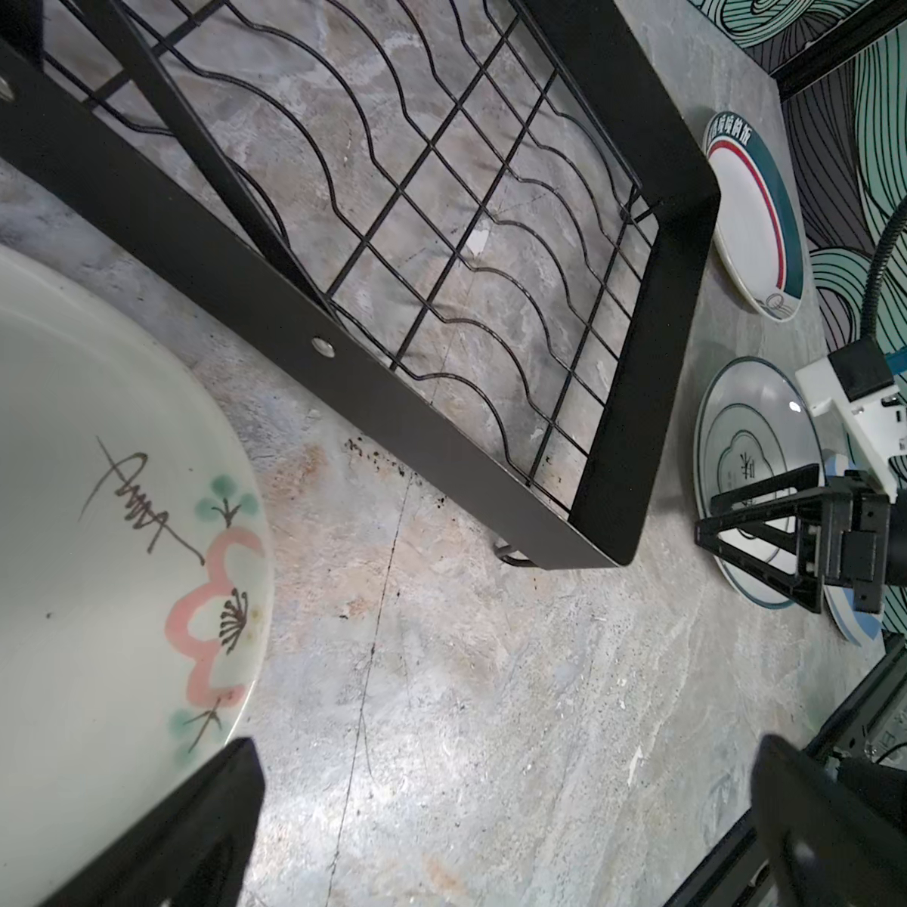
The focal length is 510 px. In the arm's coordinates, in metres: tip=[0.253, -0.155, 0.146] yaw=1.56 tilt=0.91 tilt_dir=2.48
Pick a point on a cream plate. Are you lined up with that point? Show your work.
Cream plate: pixel (30, 552)
Going straight down, the gripper lands at: (284, 669)
Error right in the image ≈ -0.080 m
Error up in the image ≈ 0.040 m
Image right, in the arm's axes = (cos(yaw), sin(yaw)) = (cos(1.56), sin(1.56)) = (0.011, 1.000)
Image up, in the arm's axes = (-sin(yaw), cos(yaw)) = (-1.000, 0.011)
Move = error right × image right + error up × image up = -0.080 × (0.011, 1.000) + 0.040 × (-1.000, 0.011) = (-0.041, -0.080) m
New position = tip + move = (0.253, -0.155) + (-0.041, -0.080) = (0.212, -0.235) m
Length of the move = √((-0.041)² + (-0.080)²) = 0.090 m
Lined up (within 0.02 m)? 0.090 ≥ 0.02, so no
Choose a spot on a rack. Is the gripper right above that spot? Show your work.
Rack: pixel (419, 184)
Going straight down, the gripper lands at: (284, 669)
Error right in the image ≈ 0.046 m
Error up in the image ≈ 0.223 m
Image right, in the arm's axes = (cos(yaw), sin(yaw)) = (cos(1.56), sin(1.56)) = (0.011, 1.000)
Image up, in the arm's axes = (-sin(yaw), cos(yaw)) = (-1.000, 0.011)
Move = error right × image right + error up × image up = 0.046 × (0.011, 1.000) + 0.223 × (-1.000, 0.011) = (-0.222, 0.048) m
New position = tip + move = (0.253, -0.155) + (-0.222, 0.048) = (0.031, -0.107) m
Length of the move = √((-0.222)² + 0.048²) = 0.227 m
Lined up (within 0.02 m)? 0.227 ≥ 0.02, so no
